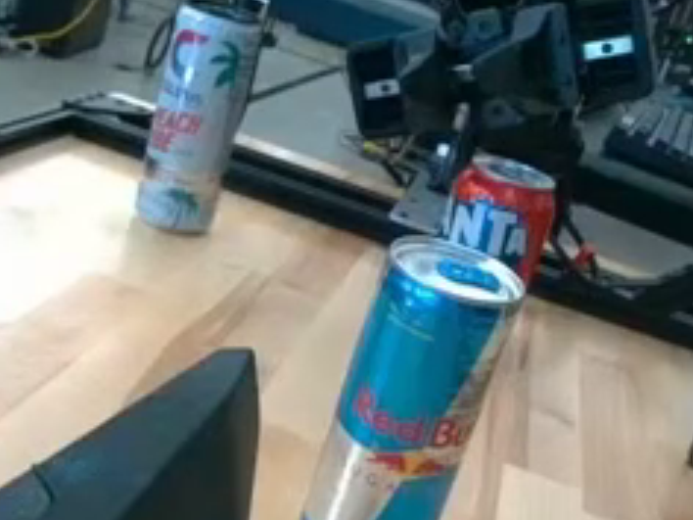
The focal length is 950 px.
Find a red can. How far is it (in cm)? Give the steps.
Position in the image: (500, 207)
Edges: (453, 187), (547, 235)
Span in the image = sqrt((547 - 453)**2 + (235 - 187)**2) = 106 px
Actual span ~ 6.6 cm
Depth = focal length * actual span / span in the image = 950 * 6.6 / 106 = 59.2 cm
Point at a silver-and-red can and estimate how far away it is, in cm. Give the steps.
Position in the image: (215, 30)
Edges: (158, 109), (235, 126)
Span in the image = sqrt((235 - 158)**2 + (126 - 109)**2) = 79 px
Actual span ~ 5.4 cm
Depth = focal length * actual span / span in the image = 950 * 5.4 / 79 = 64.9 cm
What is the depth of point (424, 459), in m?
0.36
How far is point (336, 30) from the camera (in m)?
1.19
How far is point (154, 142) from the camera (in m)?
0.66
